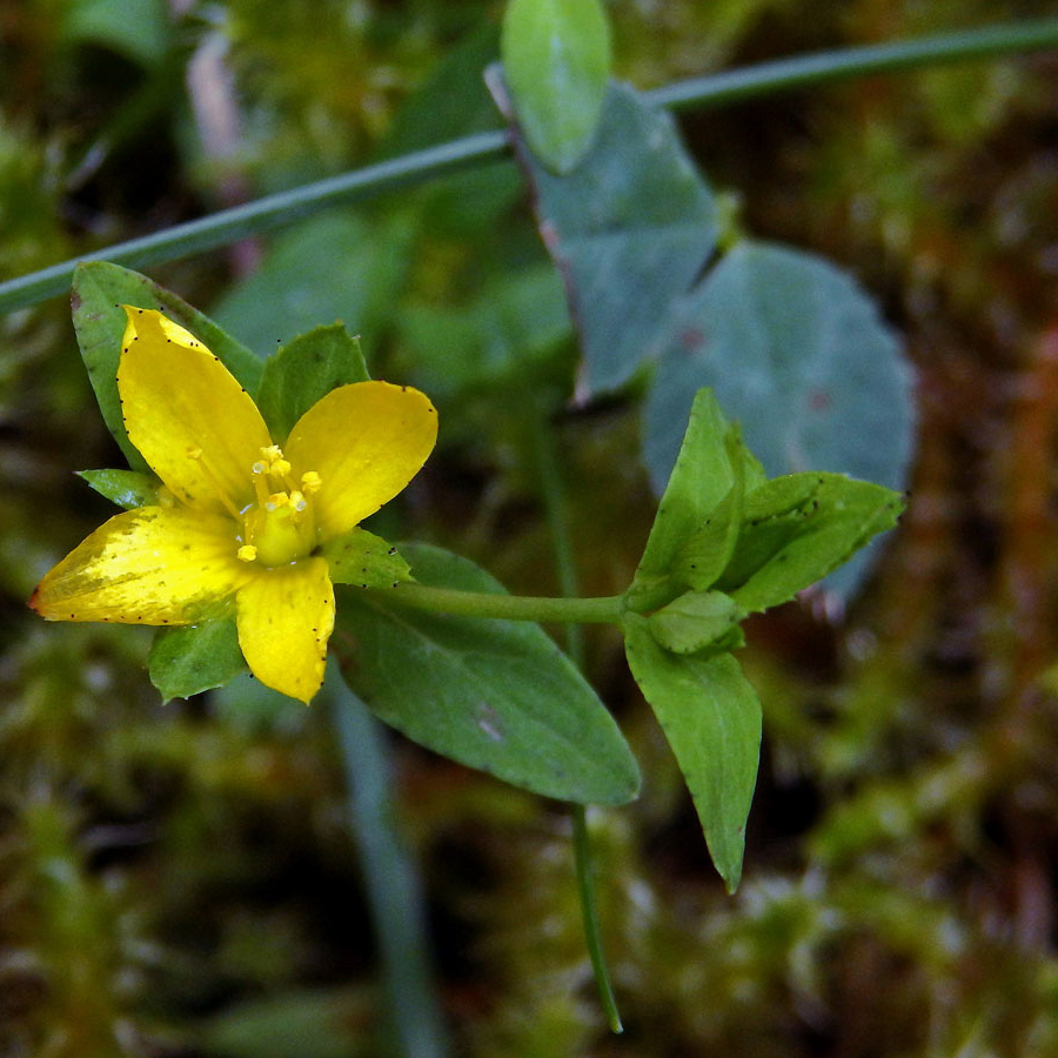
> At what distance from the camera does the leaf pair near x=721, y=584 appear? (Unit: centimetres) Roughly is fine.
5 centimetres.
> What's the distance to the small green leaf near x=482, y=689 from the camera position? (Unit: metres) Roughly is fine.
Roughly 0.06 metres.
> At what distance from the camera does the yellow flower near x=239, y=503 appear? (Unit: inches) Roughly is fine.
About 2 inches from the camera.
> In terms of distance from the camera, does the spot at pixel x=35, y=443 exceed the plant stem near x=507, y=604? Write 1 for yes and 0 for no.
1
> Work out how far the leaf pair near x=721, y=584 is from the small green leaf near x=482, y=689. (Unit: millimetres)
Roughly 8 millimetres in a straight line.
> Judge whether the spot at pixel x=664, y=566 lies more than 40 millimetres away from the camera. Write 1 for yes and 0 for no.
1
